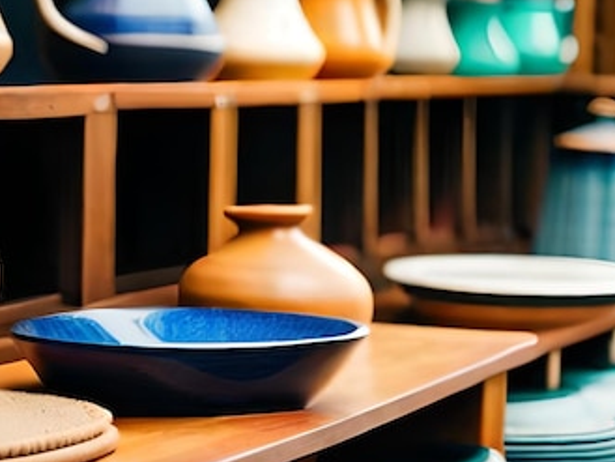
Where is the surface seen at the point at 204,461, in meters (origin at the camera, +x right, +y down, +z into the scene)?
(-0.08, 0.19, 1.67)

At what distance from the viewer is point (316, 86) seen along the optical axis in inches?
110

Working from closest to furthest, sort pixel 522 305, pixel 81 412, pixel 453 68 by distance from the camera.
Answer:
1. pixel 81 412
2. pixel 522 305
3. pixel 453 68

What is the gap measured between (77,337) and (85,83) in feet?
1.56

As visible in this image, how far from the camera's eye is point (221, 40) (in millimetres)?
2495

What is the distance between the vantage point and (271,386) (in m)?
1.90

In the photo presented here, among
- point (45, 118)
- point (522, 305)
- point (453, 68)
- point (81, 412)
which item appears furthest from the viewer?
point (453, 68)

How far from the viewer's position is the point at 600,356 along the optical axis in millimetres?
3077

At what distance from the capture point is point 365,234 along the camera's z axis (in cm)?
321

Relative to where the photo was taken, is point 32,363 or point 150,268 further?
point 150,268

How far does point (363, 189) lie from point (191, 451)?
152cm

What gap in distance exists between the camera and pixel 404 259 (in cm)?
313

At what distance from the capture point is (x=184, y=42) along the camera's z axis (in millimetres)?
2424

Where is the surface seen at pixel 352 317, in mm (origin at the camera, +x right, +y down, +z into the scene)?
(50, 96, 2315)

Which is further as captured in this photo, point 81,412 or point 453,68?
point 453,68

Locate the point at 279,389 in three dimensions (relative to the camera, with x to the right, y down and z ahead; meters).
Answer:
(-0.03, 0.15, 1.90)

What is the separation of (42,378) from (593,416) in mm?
1001

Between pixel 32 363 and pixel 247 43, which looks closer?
pixel 32 363

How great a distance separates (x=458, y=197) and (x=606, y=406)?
888 mm

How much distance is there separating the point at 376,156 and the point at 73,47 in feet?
3.15

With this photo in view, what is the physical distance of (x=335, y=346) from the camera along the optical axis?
189 cm

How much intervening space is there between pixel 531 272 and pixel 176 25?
2.99 feet

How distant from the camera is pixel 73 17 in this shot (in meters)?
2.40
